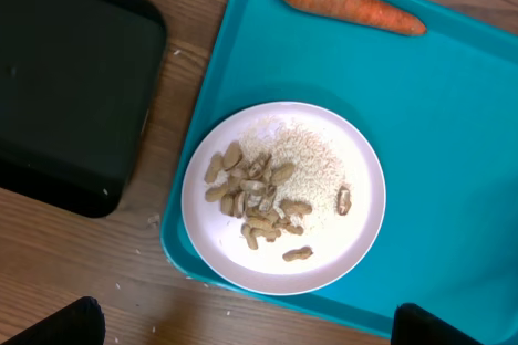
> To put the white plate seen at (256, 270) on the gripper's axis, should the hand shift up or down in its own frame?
It's down.
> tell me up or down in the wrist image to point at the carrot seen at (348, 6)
It's up.
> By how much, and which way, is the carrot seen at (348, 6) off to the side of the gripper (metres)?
I'd say 0.078 m right.
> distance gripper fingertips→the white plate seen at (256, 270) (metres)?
approx 0.273 m
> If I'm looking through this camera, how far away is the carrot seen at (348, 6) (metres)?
It's roughly 0.281 m from the lens.
